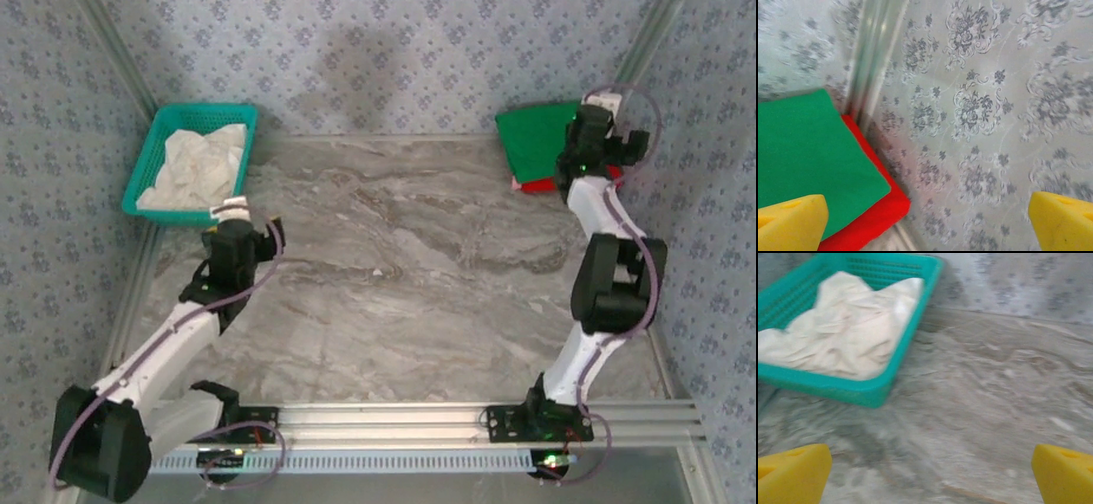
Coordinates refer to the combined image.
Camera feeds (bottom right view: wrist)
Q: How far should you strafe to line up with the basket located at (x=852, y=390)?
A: 80 mm left.
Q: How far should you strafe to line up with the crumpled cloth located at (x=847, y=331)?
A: 142 mm left.
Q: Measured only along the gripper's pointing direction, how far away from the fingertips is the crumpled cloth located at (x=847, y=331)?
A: 279 mm.
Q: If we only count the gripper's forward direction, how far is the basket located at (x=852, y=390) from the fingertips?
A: 114 mm.
